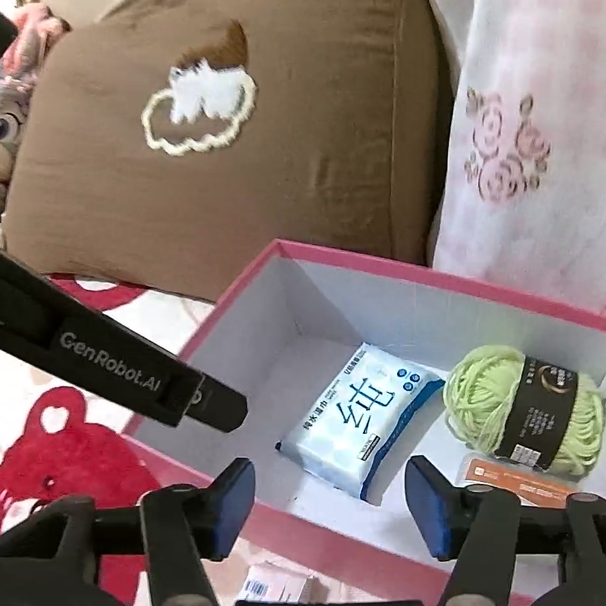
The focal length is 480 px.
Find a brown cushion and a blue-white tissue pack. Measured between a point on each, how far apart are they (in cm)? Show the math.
Brown cushion: pixel (301, 141), depth ≈ 33.5 cm
Blue-white tissue pack: pixel (365, 414), depth ≈ 36.3 cm
Offset across the image ≈ 21.3 cm
Depth offset = 36.3 − 33.5 = 2.8 cm
Total distance = √(offset across the image² + depth offset²) = √(21.3² + 2.8²) = 21.5 cm
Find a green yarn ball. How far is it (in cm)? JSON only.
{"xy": [487, 394], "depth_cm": 31.2}
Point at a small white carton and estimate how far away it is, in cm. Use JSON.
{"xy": [278, 587], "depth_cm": 28.9}
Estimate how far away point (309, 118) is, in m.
0.33
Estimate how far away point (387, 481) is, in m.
0.35
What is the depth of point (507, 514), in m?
0.09
